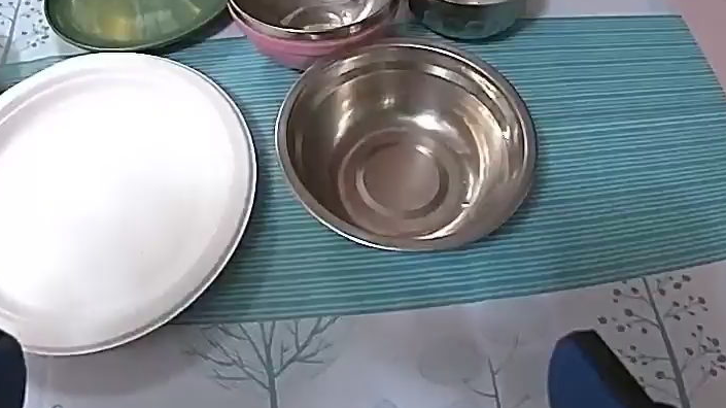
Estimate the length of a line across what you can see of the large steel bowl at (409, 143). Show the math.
Real size ≈ 15.0 cm
Edge pixels: (275, 144), (536, 144)
Size in pixels = 536 - 275 = 261 px
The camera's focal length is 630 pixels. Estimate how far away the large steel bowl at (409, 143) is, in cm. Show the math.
Distance = focal length · real size / size in pixels = 630 · 15.0 / 261 = 36.2 cm
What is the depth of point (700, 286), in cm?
32.8
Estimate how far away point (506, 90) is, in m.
0.366
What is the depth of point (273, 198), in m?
0.393
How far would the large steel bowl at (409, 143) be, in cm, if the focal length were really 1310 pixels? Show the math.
Distance = focal length · real size / size in pixels = 1310 · 15.0 / 261 = 75.3 cm
